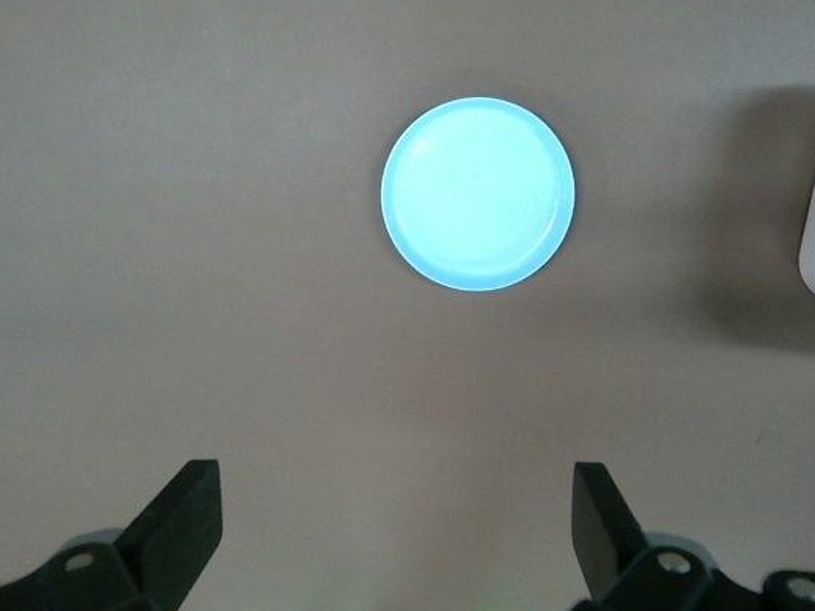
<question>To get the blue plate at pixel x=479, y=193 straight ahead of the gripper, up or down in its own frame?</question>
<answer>up</answer>
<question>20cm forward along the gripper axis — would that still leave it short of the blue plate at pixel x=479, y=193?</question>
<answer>yes</answer>
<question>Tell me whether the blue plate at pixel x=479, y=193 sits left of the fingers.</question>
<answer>no</answer>
